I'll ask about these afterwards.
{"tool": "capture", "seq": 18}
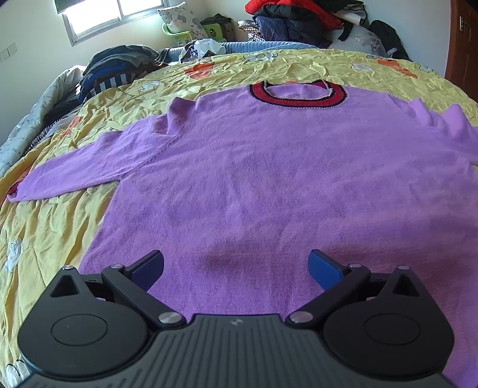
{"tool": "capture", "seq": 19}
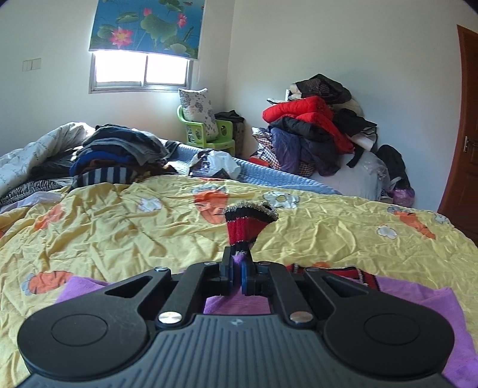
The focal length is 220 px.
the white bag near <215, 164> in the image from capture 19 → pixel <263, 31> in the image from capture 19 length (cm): 221.8
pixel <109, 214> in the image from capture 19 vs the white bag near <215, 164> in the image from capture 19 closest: pixel <109, 214> in the image from capture 19
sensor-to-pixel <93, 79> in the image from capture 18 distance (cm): 57.2
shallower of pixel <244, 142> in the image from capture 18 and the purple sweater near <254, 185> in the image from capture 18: purple sweater near <254, 185> in the image from capture 18
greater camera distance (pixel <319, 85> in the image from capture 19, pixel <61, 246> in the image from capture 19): pixel <319, 85> in the image from capture 19
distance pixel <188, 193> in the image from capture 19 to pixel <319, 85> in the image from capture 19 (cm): 139.2
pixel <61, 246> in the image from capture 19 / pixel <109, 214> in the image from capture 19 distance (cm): 13.4
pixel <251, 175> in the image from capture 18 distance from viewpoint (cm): 22.3
